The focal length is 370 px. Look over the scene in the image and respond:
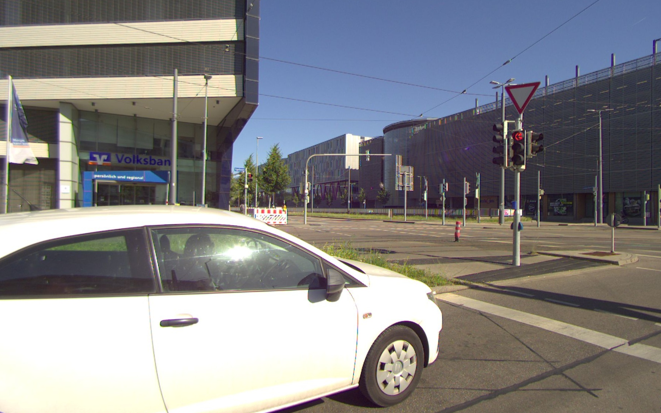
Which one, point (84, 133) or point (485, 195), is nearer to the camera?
point (84, 133)

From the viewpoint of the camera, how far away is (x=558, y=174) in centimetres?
6285

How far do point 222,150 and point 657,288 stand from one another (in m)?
29.7

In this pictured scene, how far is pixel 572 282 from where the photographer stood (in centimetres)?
690

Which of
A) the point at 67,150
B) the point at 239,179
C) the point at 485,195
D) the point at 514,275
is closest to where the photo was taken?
the point at 514,275

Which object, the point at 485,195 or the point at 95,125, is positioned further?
the point at 485,195

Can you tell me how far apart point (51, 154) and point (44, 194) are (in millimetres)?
3316

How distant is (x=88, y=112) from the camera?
29.8 m

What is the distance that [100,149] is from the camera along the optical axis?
29.9 m

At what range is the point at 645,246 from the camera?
492 inches

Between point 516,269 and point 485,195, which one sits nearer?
point 516,269

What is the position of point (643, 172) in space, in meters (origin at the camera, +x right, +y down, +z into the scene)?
(45.68, -4.85, 52.25)

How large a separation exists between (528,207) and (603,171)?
1426 cm

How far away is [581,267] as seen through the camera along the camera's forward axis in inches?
333

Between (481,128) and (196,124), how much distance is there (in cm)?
6335

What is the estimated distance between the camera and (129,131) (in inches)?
1225

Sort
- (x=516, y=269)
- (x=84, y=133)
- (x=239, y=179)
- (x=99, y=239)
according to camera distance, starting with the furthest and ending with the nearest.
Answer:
(x=239, y=179) > (x=84, y=133) > (x=516, y=269) > (x=99, y=239)

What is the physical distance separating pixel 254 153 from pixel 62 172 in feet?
58.1

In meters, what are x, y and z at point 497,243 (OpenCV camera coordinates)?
(6.00, 1.29, 13.00)

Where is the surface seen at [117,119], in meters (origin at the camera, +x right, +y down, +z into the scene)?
(-17.58, -6.90, 30.71)

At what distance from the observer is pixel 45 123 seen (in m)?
28.7

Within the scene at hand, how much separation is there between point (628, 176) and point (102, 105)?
67.3 meters

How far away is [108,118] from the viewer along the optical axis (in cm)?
3044
